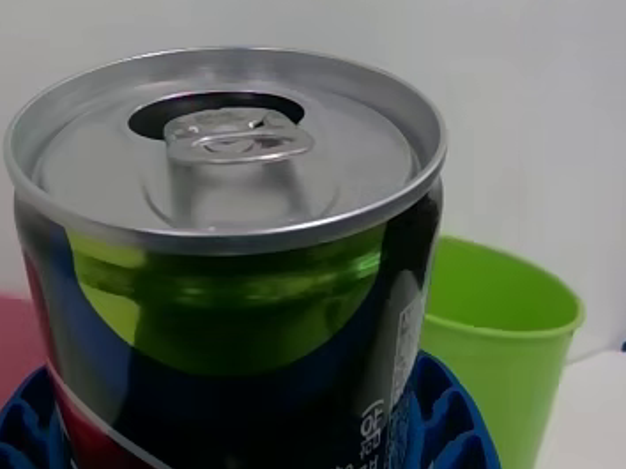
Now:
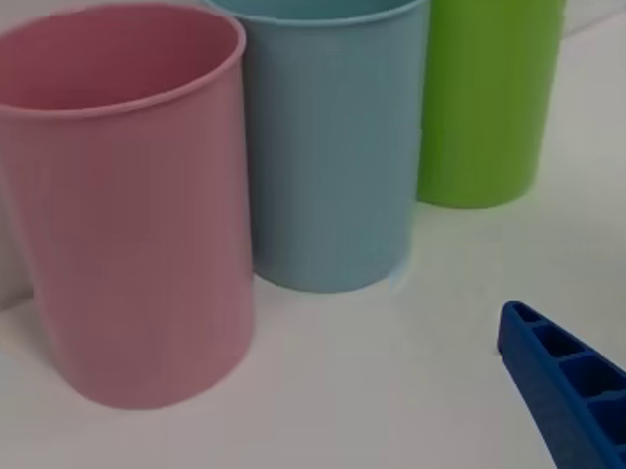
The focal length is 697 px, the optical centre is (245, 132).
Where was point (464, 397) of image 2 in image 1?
out of view
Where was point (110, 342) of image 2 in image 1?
out of view
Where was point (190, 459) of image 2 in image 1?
out of view
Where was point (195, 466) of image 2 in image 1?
out of view
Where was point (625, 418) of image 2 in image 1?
on the gripper
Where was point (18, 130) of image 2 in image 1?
out of view
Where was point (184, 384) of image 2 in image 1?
out of view
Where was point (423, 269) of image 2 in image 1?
out of view
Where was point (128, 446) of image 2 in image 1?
out of view
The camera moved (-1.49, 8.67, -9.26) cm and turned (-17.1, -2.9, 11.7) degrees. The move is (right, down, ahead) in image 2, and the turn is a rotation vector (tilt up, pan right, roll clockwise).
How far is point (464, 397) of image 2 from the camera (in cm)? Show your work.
In image 1: out of view, so can't triangulate
Depth by eye ≈ 44.5 cm
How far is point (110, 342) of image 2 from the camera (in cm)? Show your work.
In image 1: out of view, so can't triangulate
Depth by eye ≈ 42.8 cm
